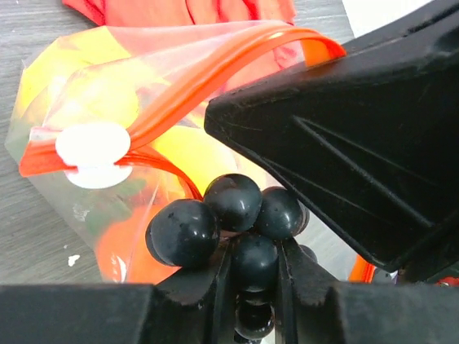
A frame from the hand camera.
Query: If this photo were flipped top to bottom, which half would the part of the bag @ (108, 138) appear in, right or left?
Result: left
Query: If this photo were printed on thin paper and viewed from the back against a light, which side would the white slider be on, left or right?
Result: right
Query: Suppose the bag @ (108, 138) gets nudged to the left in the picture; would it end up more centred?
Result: no
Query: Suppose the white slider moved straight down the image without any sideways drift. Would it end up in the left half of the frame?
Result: yes
